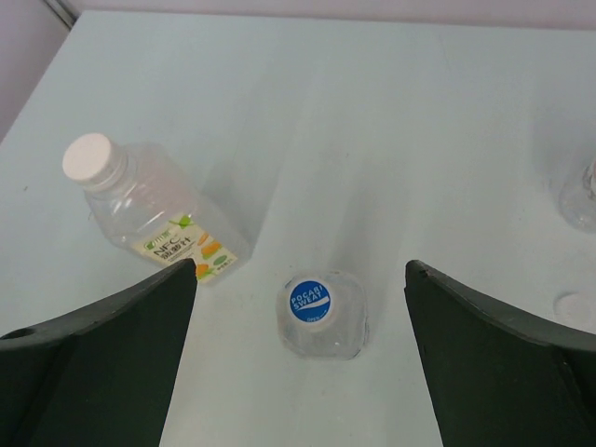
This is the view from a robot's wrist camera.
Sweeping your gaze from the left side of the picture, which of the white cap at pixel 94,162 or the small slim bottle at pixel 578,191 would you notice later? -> the small slim bottle
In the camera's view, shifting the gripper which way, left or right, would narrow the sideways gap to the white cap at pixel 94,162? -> left
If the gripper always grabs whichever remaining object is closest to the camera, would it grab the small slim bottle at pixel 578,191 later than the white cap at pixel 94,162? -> yes
